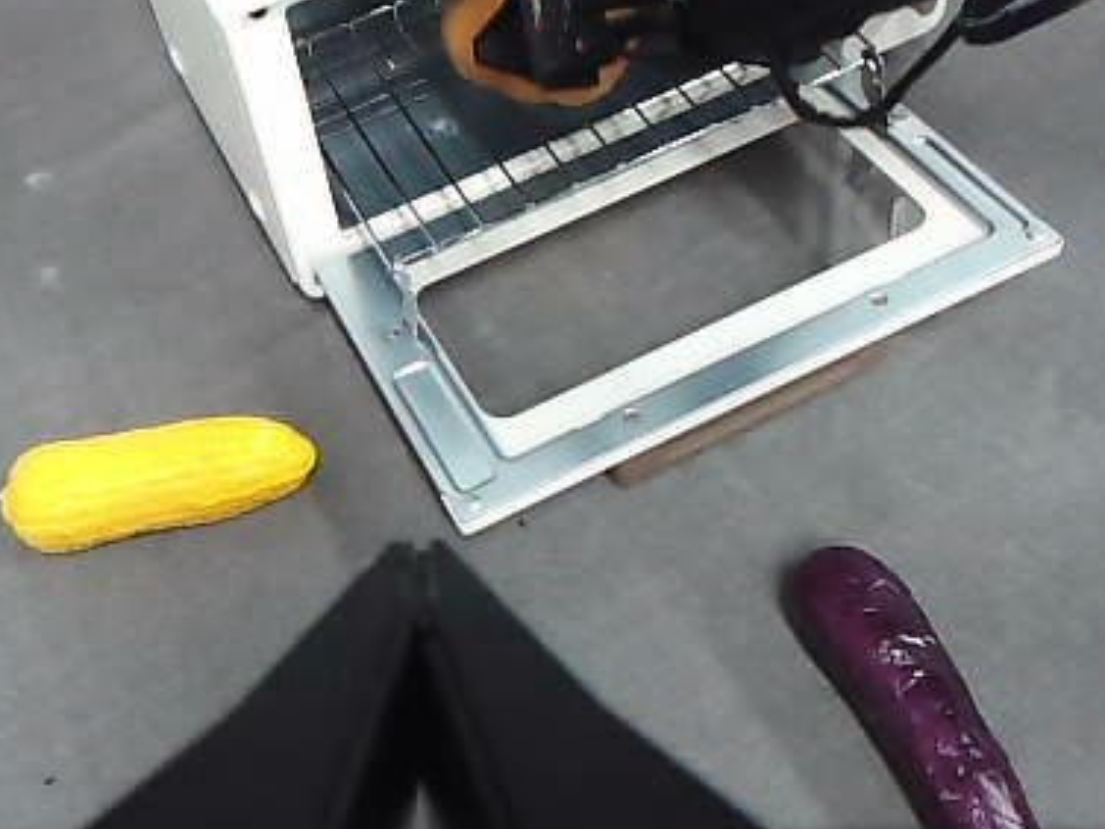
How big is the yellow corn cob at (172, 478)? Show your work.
Physical size ≈ 13.5 cm
Opposite edges: (2, 506), (316, 455)
Size in pixels = √((316 - 2)² + (506 - 455)²) = 318 px
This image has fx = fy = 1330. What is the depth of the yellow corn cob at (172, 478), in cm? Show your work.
Distance = focal length × physical size / size in pixels = 1330 × 13.5 / 318 = 56.5 cm
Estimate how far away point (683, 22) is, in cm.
51.4
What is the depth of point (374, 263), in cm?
62.0
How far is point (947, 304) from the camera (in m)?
0.56
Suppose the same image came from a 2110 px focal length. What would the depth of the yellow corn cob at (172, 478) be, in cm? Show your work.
Distance = focal length × physical size / size in pixels = 2110 × 13.5 / 318 = 89.6 cm
